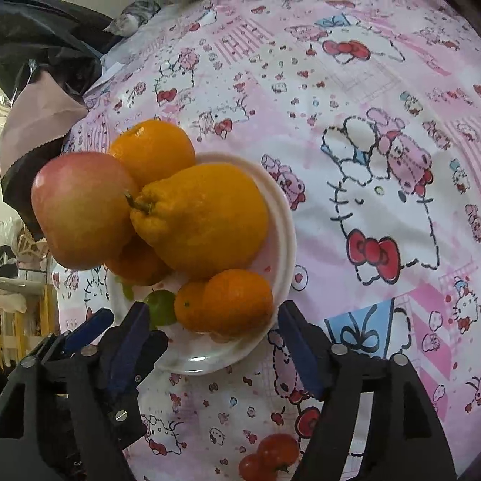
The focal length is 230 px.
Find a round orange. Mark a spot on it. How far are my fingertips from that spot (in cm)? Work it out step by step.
Where the fingertips would meet: at (215, 308), depth ≈ 12.9 cm
Round orange: at (238, 304), depth ≈ 12.4 cm
Ahead = object depth - fingertip depth = 12.4 - 12.9 = -0.5 cm
Right of the fingertips ≈ 1.3 cm
Down from the fingertips ≈ -0.4 cm
Straight-line distance = √(ahead² + right² + down²) = √((-0.5)² + 1.3² + (-0.4)²) = 1.4 cm
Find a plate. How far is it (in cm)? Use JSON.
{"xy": [192, 353], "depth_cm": 17.2}
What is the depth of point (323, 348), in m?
0.076
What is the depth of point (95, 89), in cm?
50.3
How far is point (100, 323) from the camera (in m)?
0.182
